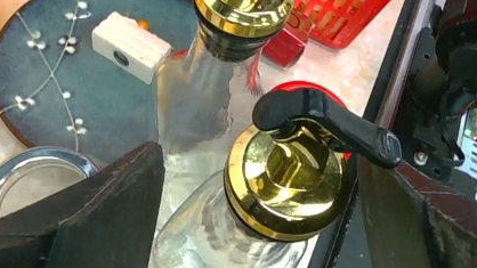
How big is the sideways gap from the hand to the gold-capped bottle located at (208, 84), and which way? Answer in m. The side offset from the fingertips to the gold-capped bottle located at (208, 84) works out to 0.021 metres to the left.
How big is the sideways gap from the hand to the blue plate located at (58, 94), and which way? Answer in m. The side offset from the fingertips to the blue plate located at (58, 94) works out to 0.175 metres to the left.
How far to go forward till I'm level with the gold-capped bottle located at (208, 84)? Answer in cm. The forward offset of the gold-capped bottle located at (208, 84) from the gripper's fingertips along the tool axis is 3.9 centimetres.
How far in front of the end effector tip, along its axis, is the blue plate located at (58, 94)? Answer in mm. Counting only the direction the gripper points, the blue plate located at (58, 94) is ahead of the jaw tips by 167 millimetres.
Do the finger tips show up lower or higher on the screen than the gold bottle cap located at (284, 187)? In the image, the finger tips appear higher than the gold bottle cap located at (284, 187).
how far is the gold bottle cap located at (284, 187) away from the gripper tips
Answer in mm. Straight-line range from the fingertips to the gold bottle cap located at (284, 187): 34 millimetres.
